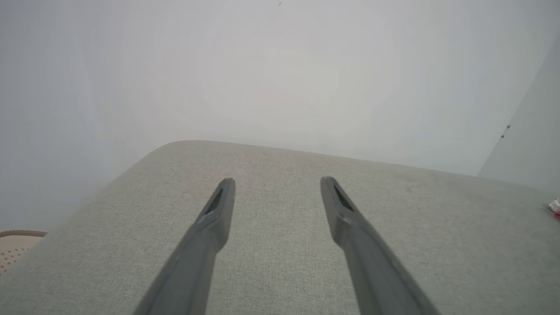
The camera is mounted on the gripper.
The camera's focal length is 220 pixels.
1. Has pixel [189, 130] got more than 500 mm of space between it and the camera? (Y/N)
Y
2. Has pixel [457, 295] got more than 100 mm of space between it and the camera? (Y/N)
Y
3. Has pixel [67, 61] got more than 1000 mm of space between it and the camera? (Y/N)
N
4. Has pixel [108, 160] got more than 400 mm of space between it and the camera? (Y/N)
Y
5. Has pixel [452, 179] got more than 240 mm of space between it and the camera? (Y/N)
Y
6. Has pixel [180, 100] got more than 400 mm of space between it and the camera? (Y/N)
Y
